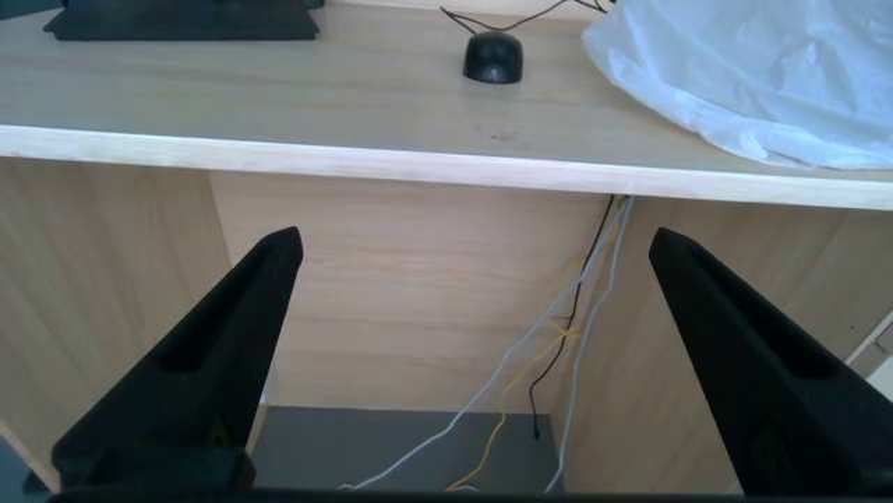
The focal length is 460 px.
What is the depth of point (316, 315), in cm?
98.5
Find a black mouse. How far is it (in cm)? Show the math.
Location: (494, 53)
Endpoints: (465, 57), (522, 57)
Size in the image = 522 - 465 = 57 px
True size ≈ 4.9 cm
Depth = focal length · true size / size in the image = 460 · 4.9 / 57 = 39.5 cm
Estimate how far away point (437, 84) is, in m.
0.367
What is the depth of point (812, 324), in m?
0.439
